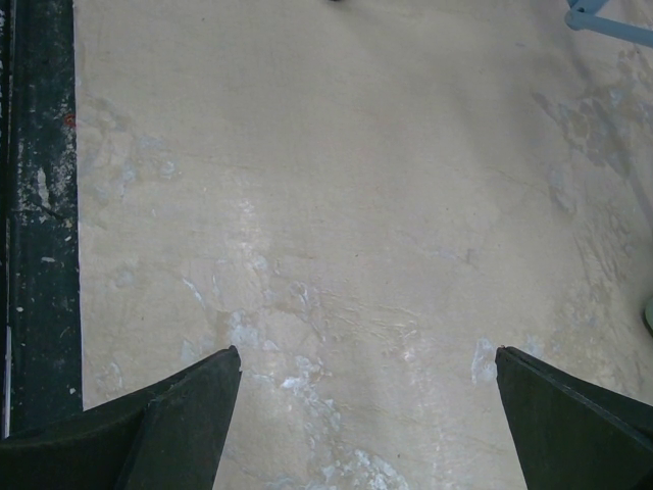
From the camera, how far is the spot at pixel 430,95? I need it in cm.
36.6
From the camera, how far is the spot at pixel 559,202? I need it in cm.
35.4
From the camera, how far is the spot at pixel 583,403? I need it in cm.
8.2
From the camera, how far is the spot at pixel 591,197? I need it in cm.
36.2
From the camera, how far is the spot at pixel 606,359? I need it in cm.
31.5
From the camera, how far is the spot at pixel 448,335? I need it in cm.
30.1
